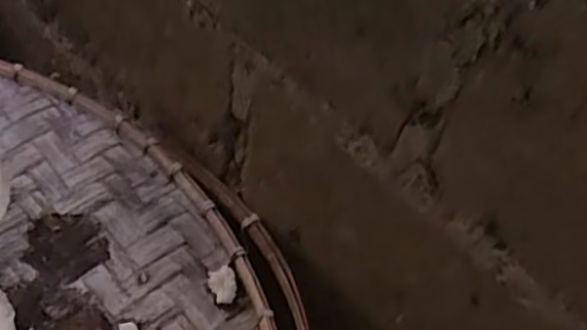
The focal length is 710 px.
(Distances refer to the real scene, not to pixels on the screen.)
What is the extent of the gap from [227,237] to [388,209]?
17.6 cm

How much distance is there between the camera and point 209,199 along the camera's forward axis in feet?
2.10

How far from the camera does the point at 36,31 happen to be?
820mm

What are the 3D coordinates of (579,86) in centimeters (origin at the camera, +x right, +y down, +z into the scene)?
(12.7, -3.6, 35.5)

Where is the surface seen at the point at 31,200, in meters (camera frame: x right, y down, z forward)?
(-0.233, 0.033, 0.606)

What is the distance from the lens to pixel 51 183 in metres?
0.62

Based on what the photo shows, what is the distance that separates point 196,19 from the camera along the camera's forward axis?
1.816 feet

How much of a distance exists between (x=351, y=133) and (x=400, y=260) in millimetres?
100

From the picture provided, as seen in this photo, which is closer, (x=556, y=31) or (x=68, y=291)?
(x=556, y=31)

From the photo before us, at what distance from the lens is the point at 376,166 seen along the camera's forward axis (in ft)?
1.61

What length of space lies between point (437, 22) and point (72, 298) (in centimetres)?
35.0

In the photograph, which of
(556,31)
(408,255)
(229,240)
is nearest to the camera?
(556,31)

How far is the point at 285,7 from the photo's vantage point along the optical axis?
47.5cm

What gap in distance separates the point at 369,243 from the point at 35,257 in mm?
272

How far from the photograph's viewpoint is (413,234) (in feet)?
1.64

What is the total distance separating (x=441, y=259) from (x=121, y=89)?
386mm

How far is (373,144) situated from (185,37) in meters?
0.20

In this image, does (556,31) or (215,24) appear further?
(215,24)

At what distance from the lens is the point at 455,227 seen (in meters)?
0.46

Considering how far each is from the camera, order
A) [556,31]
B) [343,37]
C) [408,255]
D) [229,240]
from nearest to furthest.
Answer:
[556,31]
[343,37]
[408,255]
[229,240]

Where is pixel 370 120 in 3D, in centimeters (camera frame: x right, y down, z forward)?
(4.8, -2.9, 47.7)

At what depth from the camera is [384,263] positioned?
1.779 ft

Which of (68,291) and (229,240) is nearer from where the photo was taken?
(68,291)
